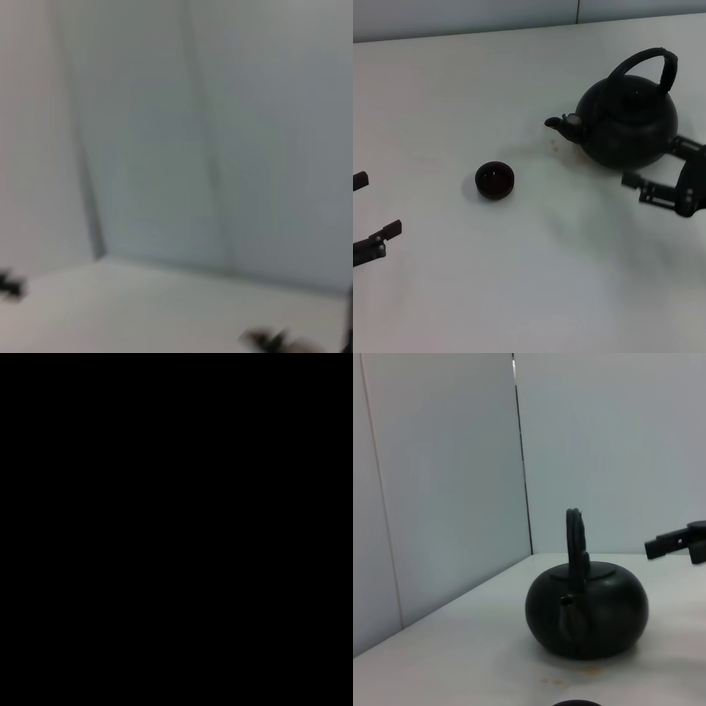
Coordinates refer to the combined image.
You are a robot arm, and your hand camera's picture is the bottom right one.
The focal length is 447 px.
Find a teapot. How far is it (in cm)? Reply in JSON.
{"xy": [588, 609], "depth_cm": 43.9}
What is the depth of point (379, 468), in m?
0.61
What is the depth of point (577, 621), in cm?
43.0
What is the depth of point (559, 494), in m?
0.93
